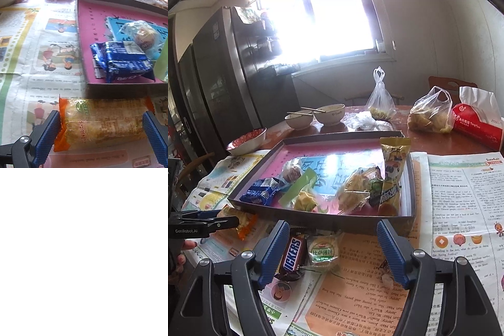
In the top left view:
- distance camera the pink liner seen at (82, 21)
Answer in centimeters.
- 20.6 centimeters
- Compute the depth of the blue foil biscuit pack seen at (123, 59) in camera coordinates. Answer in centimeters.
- 14.0 centimeters
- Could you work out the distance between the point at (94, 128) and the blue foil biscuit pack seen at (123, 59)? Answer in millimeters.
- 81 millimeters
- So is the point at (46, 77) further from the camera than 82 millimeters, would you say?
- yes
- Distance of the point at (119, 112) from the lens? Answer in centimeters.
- 11.7 centimeters
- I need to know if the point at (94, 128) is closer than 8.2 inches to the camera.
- yes
